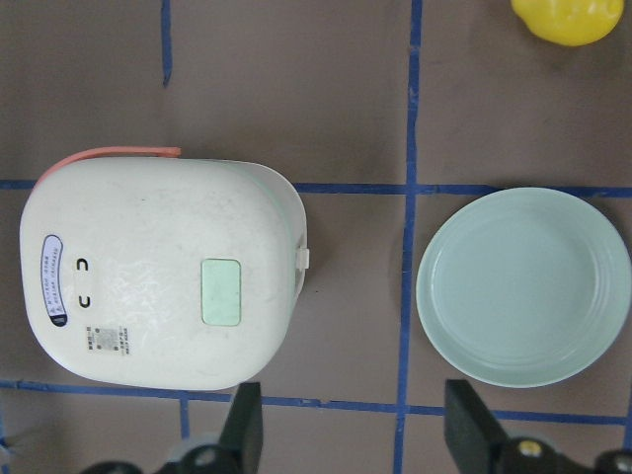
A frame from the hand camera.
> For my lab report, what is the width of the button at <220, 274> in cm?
approximately 2.5 centimetres
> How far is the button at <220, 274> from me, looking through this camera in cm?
approximately 29.4 centimetres
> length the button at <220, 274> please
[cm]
approximately 4.4 centimetres
